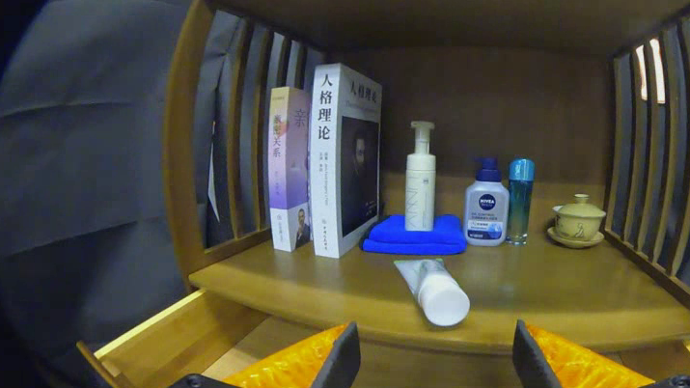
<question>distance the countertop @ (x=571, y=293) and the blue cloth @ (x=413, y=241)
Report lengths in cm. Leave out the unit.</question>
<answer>20.7</answer>
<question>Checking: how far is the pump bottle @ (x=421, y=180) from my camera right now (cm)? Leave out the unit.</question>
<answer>43.5</answer>
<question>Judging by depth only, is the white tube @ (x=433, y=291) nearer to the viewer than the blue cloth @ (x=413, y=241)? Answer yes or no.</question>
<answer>Yes.</answer>
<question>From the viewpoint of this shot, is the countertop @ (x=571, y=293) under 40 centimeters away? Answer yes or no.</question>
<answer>Yes.</answer>
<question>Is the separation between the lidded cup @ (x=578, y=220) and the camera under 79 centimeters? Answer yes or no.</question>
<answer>Yes.</answer>
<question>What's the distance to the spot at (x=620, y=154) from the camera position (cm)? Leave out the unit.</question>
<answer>35.1</answer>
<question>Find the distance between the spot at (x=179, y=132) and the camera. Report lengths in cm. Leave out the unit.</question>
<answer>31.4</answer>
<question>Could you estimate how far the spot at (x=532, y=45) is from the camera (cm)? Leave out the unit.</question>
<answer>40.7</answer>
